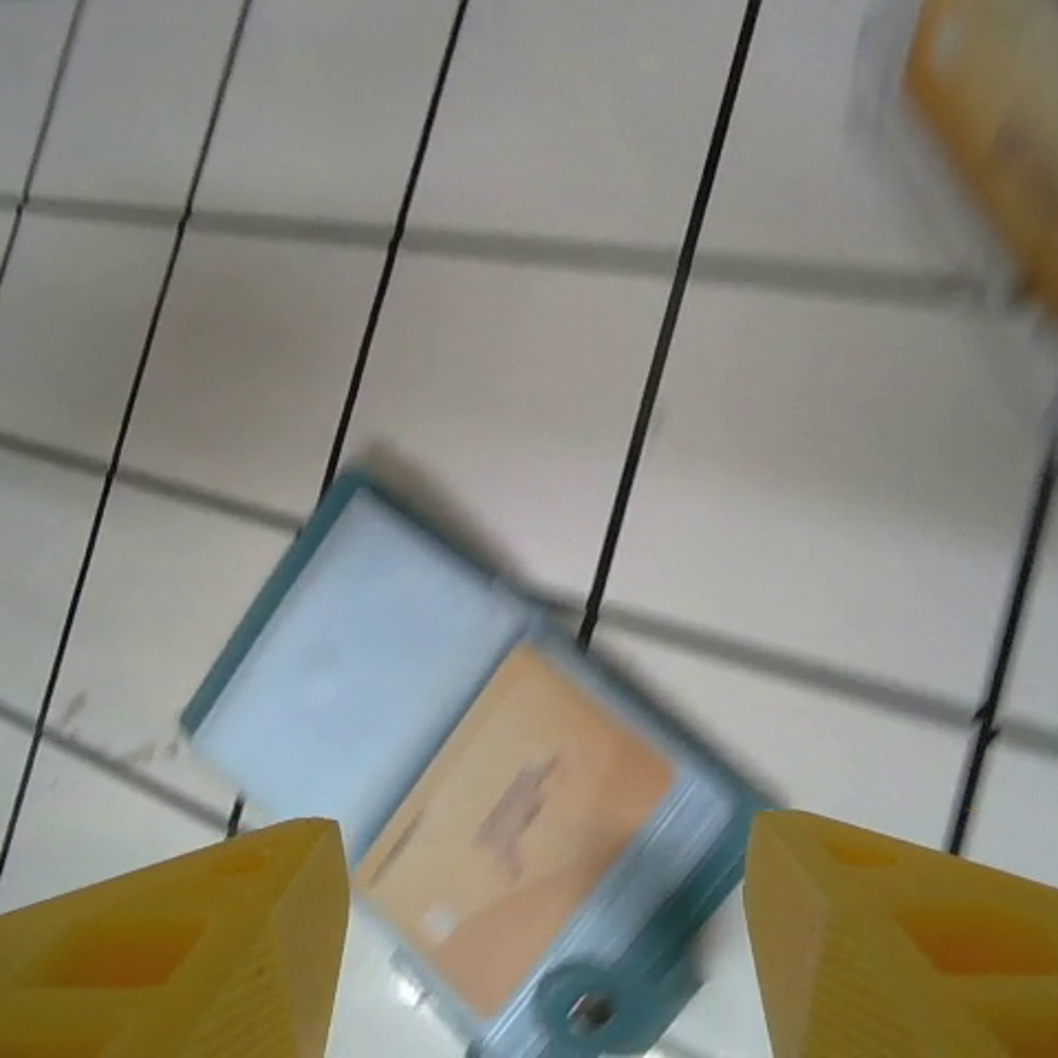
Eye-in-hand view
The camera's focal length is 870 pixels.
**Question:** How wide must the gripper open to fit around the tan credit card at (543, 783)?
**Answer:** 5.4 cm.

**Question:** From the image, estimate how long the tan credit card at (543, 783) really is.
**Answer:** 8.4 cm.

